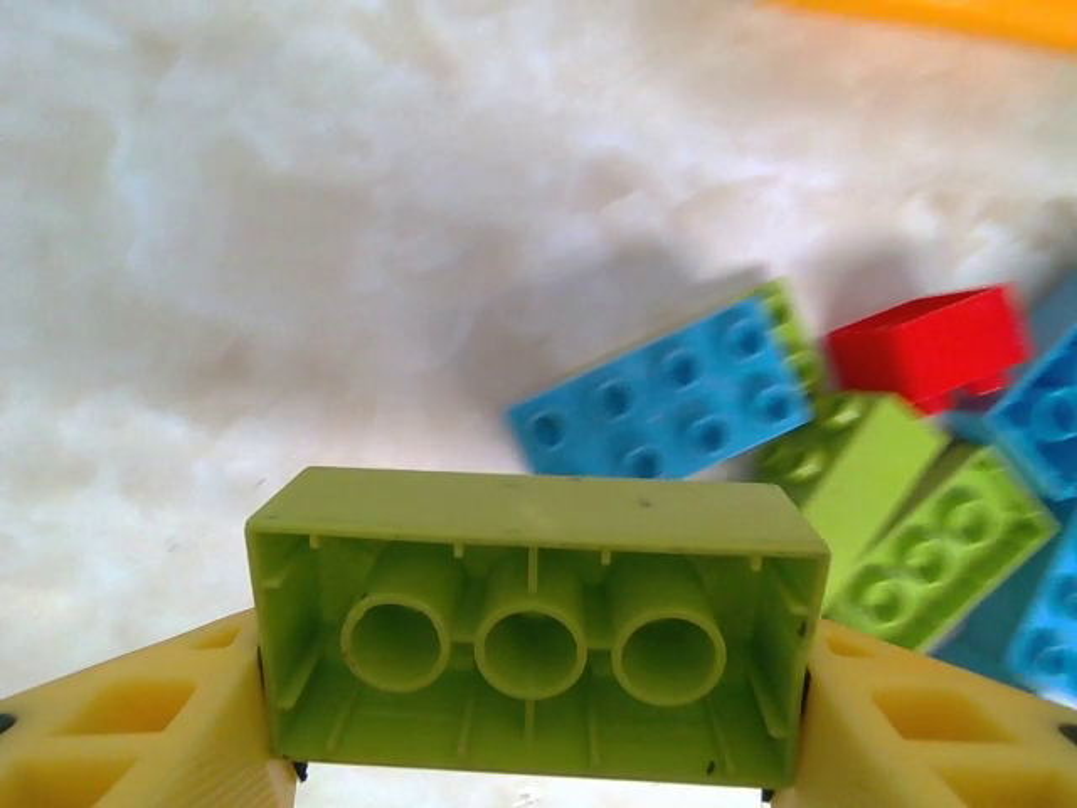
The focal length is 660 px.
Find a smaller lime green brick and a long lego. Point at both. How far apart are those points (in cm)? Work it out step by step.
Smaller lime green brick: pixel (970, 522), depth ≈ 18.1 cm
Long lego: pixel (709, 391), depth ≈ 14.7 cm
Gap in the image plane ≈ 8.9 cm
Depth gap = 18.1 - 14.7 = 3.4 cm
Distance = sqrt(gap in the image plane^2 + depth gap^2) = sqrt(8.9^2 + 3.4^2) = 9.5 cm
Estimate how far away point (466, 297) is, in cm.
17.7
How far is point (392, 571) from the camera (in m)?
0.08
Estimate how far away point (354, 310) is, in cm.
17.5
